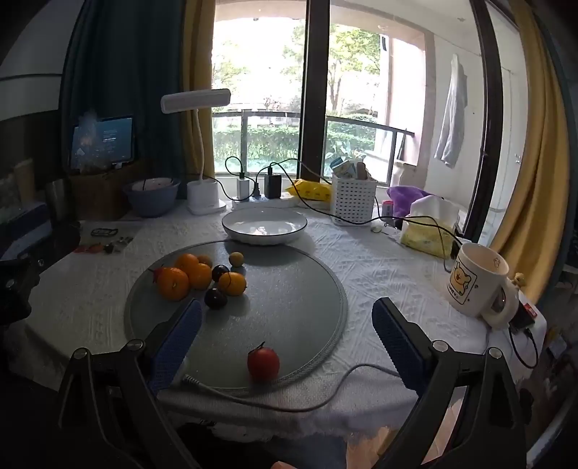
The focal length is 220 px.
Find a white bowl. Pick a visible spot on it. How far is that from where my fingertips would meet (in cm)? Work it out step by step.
Where the fingertips would meet: at (287, 297), depth ≈ 12.9 cm
White bowl: at (267, 225), depth ≈ 49.8 cm
Ahead = object depth - fingertip depth = 49.8 - 12.9 = 36.9 cm
Right of the fingertips ≈ -4.2 cm
Down from the fingertips ≈ -6.0 cm
Total distance = √(ahead² + right² + down²) = √(36.9² + (-4.2)² + (-6.0)²) = 37.6 cm
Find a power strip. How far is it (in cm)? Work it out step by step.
Pixel: (288, 201)
Edge pixels: (232, 202), (298, 199)
Apparent size = √((298 - 232)² + (202 - 199)²) = 66 px
Physical size ≈ 18.9 cm
Depth = focal length × physical size / apparent size = 220 × 18.9 / 66 = 63.0 cm
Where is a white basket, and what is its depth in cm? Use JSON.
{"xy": [352, 196], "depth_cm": 49.4}
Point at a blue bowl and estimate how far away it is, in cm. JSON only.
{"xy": [153, 202], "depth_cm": 48.3}
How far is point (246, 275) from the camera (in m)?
0.332
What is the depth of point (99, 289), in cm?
25.8
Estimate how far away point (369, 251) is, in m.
0.416
